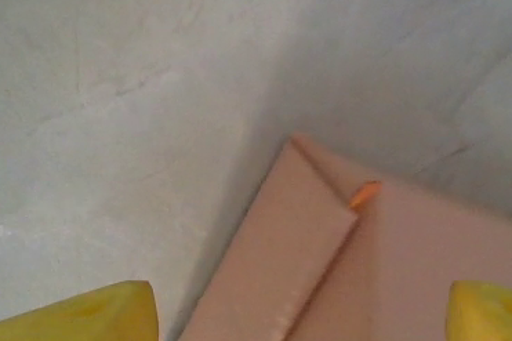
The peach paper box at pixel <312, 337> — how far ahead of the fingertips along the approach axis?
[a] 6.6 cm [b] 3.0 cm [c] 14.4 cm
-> b
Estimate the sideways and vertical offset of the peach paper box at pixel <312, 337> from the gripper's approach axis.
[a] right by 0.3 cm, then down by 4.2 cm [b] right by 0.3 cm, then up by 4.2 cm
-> a
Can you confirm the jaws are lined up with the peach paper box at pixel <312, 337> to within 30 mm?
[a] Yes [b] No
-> b
